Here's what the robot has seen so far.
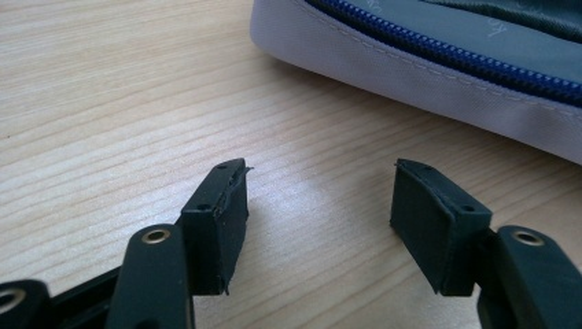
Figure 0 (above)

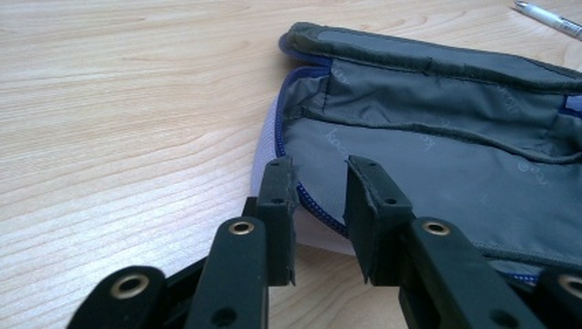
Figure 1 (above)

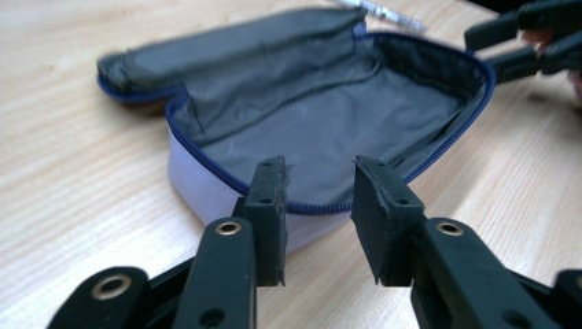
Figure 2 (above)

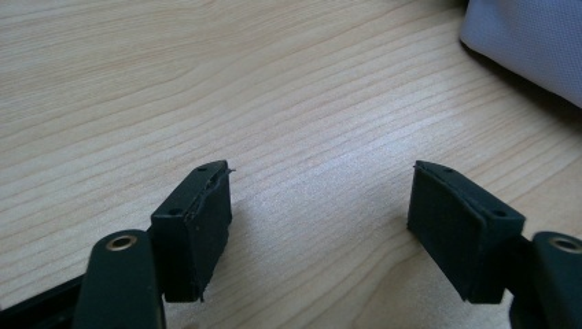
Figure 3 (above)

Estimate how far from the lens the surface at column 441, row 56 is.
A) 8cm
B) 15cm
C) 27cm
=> B
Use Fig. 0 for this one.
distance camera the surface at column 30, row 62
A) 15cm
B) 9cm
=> A
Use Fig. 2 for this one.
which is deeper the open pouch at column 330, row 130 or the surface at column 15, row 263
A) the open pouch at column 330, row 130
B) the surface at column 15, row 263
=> A
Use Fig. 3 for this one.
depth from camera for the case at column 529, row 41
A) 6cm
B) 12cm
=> B
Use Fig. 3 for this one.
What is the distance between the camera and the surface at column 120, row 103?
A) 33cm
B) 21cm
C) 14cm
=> C
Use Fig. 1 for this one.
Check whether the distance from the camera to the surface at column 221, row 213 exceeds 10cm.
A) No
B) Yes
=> B
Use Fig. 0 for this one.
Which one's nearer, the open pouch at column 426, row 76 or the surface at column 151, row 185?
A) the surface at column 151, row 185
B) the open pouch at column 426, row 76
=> B
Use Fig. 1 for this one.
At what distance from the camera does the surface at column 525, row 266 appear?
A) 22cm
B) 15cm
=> B
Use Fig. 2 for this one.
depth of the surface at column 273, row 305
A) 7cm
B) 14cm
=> B
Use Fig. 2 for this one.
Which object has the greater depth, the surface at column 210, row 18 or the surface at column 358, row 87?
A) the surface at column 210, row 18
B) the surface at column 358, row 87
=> A
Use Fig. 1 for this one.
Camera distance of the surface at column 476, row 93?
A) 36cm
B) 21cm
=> B
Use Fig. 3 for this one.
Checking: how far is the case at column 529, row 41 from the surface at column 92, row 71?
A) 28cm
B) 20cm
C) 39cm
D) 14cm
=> B
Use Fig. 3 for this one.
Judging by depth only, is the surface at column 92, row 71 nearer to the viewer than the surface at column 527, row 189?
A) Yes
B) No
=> B
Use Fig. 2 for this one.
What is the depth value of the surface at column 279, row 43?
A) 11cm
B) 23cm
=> B
